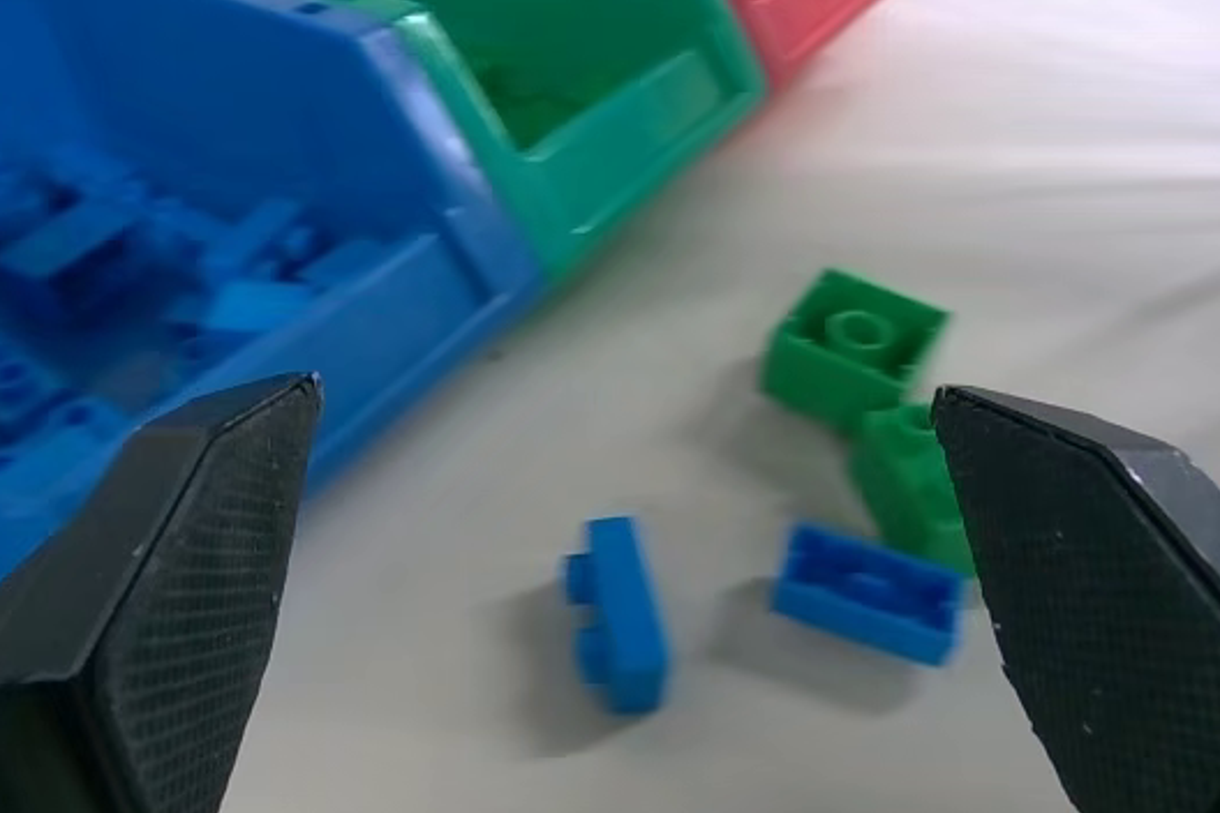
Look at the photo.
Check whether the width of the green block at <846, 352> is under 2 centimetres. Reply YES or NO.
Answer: NO
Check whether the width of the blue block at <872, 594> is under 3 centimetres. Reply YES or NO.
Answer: YES
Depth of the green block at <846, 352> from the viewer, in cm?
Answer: Somewhere near 20.8 centimetres.
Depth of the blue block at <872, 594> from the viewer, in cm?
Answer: The blue block at <872, 594> sits about 16.9 centimetres away.
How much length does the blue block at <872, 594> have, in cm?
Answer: About 3.2 centimetres, I think.
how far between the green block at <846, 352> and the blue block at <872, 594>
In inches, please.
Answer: I get 2.4 inches.
